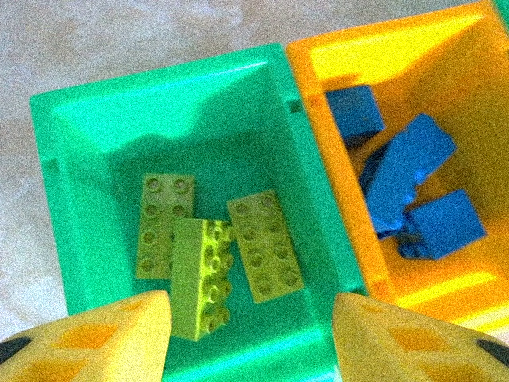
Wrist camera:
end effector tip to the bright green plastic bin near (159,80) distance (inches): 4.2
